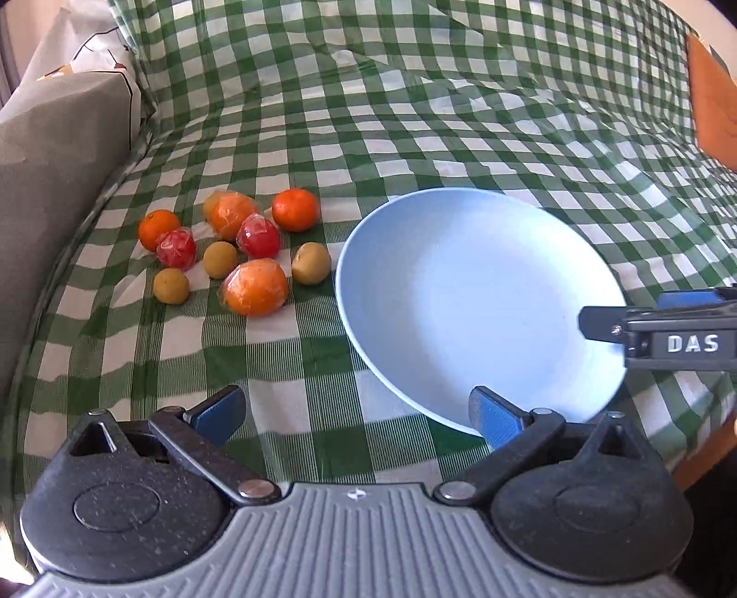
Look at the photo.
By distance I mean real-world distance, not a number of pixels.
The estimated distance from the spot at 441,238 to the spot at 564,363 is 0.127 m.
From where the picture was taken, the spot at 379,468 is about 0.157 m away.
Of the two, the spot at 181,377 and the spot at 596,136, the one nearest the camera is the spot at 181,377.
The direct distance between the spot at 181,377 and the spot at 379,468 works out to 0.124 m.
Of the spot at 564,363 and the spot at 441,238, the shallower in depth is the spot at 564,363.
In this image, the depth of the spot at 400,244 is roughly 0.232 m.
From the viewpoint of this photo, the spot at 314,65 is 0.424 m away.
